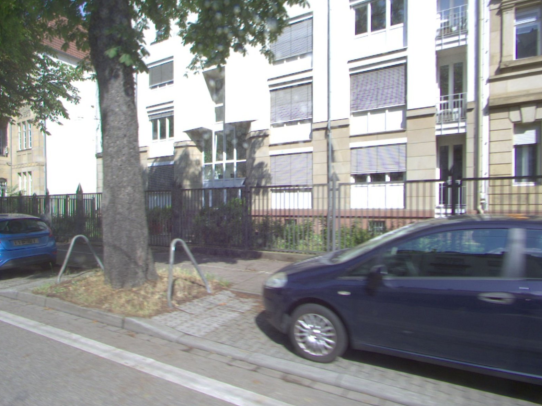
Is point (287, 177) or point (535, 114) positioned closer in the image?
point (535, 114)

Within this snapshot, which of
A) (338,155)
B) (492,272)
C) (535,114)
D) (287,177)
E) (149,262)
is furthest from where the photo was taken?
(287,177)

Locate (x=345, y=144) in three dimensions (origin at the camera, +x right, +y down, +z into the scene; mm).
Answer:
(3066, -2316, 14275)

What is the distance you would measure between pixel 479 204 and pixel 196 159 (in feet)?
43.1

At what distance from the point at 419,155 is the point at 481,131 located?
6.57ft

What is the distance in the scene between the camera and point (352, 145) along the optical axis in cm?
1411

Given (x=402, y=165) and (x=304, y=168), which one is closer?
(x=402, y=165)

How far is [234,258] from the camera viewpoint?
944 cm

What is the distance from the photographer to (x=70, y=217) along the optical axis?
13.8 m

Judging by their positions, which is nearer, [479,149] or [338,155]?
[479,149]

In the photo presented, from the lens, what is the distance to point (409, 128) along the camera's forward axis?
13.2 m

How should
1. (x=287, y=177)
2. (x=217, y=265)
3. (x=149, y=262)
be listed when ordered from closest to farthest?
(x=149, y=262) < (x=217, y=265) < (x=287, y=177)

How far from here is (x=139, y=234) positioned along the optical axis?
566 cm

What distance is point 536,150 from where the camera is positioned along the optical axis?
13.7 meters

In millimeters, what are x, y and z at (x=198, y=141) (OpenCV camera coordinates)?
(-4040, -3268, 18508)

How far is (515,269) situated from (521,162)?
12587 millimetres

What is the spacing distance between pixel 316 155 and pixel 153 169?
1013 centimetres

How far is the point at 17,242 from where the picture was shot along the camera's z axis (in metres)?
7.43

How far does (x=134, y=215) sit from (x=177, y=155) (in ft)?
44.8

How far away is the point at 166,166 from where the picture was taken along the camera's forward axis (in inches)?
755

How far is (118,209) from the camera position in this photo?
5.53 m

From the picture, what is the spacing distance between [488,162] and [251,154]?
31.0 feet

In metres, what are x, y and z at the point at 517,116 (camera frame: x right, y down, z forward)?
(8.07, -2.74, 11.67)
